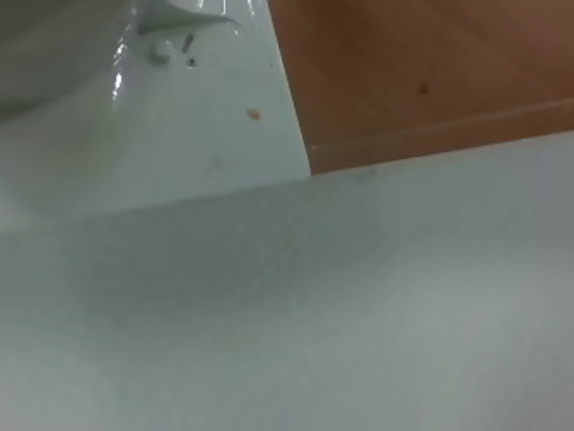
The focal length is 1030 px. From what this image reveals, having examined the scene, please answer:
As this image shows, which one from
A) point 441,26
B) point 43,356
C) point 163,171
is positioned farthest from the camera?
point 441,26

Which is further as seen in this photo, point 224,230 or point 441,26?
point 441,26

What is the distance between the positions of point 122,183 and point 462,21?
1.859 feet

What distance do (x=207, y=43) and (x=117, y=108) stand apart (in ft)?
0.251

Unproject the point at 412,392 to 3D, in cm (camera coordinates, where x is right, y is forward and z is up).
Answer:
(2.4, 19.6, -3.4)

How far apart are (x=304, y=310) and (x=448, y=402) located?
0.109ft

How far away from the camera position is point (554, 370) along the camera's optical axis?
0.206 meters

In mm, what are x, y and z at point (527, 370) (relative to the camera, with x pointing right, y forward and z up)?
(47, 204, -30)

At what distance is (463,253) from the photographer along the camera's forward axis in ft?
0.674

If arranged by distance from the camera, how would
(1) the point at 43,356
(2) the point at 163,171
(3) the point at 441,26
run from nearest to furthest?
1. (1) the point at 43,356
2. (2) the point at 163,171
3. (3) the point at 441,26

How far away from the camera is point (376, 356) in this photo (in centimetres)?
19.6

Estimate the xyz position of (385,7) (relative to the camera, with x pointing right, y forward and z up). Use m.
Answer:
(0.099, 1.077, 0.209)

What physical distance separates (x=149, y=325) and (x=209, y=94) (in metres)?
0.502

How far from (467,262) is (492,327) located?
0.014m

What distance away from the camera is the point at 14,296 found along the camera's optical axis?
7.00 inches

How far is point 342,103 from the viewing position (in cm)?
103.7

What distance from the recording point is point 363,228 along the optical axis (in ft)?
0.657

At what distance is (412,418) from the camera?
0.195 metres

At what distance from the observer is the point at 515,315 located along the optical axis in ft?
0.676

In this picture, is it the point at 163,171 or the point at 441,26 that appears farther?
the point at 441,26

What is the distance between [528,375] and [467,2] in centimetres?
94.8

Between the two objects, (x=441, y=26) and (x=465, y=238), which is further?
(x=441, y=26)

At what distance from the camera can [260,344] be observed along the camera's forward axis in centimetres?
18.9
